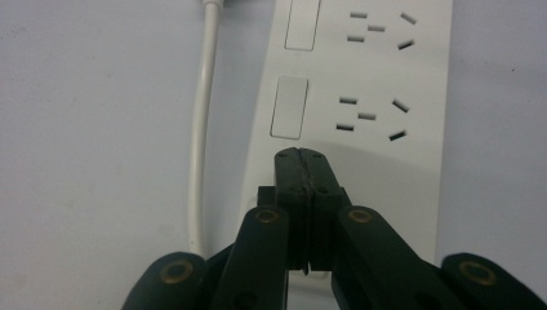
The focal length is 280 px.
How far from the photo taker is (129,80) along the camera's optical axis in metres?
0.169

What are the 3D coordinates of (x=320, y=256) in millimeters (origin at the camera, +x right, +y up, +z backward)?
(13, -27, -75)

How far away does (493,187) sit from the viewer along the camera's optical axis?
13.7cm

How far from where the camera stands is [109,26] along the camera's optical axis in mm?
177

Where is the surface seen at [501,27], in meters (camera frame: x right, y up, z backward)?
(0.124, 0.069, -0.151)

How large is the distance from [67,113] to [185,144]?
7.9 centimetres

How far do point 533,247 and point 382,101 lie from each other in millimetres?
99

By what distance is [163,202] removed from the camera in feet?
0.503

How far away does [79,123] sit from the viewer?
167 mm

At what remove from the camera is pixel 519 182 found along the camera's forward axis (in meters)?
0.136

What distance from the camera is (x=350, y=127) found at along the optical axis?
126 mm

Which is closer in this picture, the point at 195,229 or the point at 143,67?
the point at 195,229

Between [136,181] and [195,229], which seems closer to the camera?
[195,229]

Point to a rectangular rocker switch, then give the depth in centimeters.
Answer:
[288,106], 12.9 centimeters

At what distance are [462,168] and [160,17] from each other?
0.193 metres

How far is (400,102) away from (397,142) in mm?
19

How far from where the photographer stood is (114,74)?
0.561ft

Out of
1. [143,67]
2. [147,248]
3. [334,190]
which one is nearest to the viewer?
[334,190]
